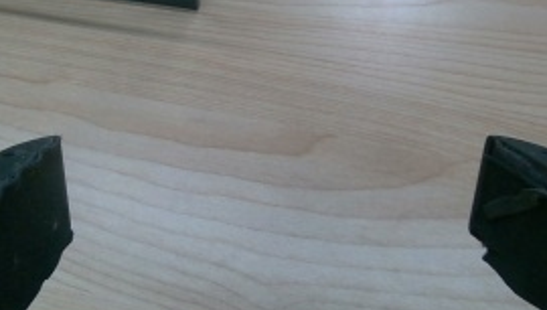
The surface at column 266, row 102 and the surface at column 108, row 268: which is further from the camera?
the surface at column 266, row 102
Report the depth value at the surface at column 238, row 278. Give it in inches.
roughly 6.3 in
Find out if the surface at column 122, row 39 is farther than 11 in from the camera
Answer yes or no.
no
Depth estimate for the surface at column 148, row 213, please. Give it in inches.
roughly 6.7 in
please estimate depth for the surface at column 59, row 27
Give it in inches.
roughly 8.6 in
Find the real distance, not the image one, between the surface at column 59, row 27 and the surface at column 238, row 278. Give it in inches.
roughly 6.4 in
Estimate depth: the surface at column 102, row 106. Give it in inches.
roughly 7.7 in
